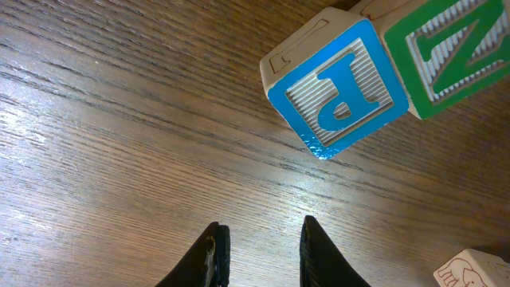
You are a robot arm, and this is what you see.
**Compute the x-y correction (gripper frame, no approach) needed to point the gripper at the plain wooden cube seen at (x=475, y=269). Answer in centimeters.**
12.6 centimeters to the right, 5.6 centimeters down

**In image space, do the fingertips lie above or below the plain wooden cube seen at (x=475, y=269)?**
above

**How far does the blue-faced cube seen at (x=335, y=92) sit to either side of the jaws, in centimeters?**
2.2 centimeters to the right

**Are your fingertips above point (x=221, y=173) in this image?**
no

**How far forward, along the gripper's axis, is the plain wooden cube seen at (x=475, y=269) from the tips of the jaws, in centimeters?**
2.9 centimeters

